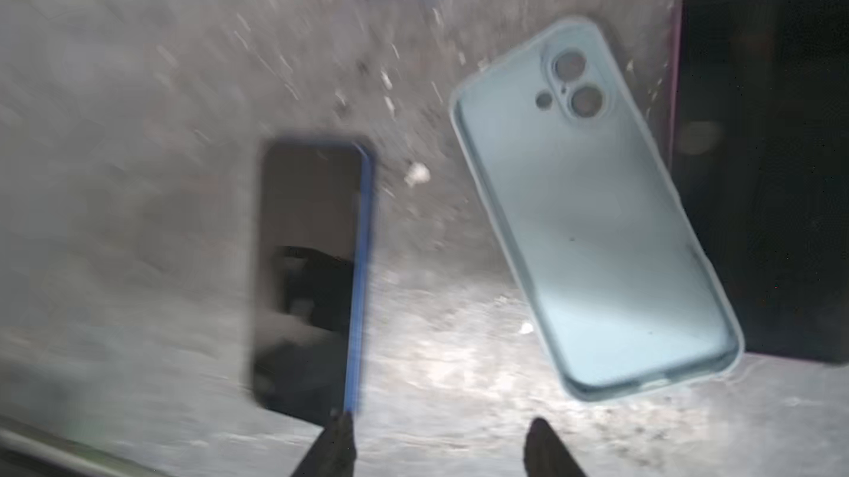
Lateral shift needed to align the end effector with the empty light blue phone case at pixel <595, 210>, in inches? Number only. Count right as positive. 2.9
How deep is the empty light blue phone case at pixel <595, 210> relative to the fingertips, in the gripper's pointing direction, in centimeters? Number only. 10.0
